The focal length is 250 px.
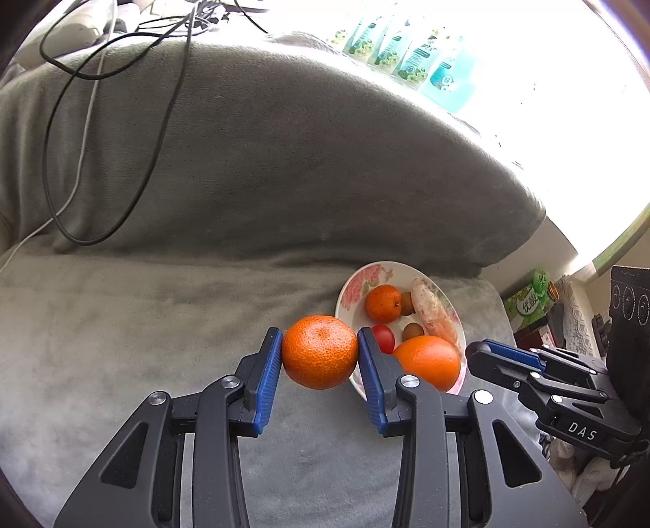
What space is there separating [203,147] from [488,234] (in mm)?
384

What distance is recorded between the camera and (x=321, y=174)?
0.20 meters

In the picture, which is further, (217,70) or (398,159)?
(398,159)

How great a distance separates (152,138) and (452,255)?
39.6 centimetres

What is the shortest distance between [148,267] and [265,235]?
0.13 m

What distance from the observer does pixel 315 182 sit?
21.0 centimetres

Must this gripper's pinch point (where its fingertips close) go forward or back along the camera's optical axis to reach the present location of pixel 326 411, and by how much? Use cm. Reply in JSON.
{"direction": "forward", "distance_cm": 6.8}

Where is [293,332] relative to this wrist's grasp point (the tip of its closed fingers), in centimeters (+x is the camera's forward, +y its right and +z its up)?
(-2.0, -1.2, 0.6)

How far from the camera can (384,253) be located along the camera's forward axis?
0.31 meters

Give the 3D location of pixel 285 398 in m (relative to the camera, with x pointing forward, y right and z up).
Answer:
(0.193, -0.030, -0.110)

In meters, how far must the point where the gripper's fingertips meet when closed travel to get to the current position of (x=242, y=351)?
0.10

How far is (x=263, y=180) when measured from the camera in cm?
19.7

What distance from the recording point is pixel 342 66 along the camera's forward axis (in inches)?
5.52

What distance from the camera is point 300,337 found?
10.7 centimetres

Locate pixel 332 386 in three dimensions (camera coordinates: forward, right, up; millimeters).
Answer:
(107, 5, -54)

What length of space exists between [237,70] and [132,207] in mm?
107

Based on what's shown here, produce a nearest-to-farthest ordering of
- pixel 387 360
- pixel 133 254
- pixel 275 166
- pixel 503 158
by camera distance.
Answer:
1. pixel 387 360
2. pixel 275 166
3. pixel 133 254
4. pixel 503 158

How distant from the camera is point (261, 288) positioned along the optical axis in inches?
9.38

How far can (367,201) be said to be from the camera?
239 mm

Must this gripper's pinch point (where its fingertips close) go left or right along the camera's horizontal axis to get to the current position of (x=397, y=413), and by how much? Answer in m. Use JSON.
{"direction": "right", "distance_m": 0.025}

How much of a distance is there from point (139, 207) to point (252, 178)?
11.7 cm

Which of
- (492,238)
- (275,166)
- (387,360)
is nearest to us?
(387,360)

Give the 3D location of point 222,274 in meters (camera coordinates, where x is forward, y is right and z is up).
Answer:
(0.230, -0.096, -0.005)

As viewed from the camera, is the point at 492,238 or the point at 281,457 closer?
the point at 281,457

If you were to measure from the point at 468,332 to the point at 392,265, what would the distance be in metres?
0.17

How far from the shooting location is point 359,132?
173 mm

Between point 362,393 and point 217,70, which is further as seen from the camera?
point 362,393
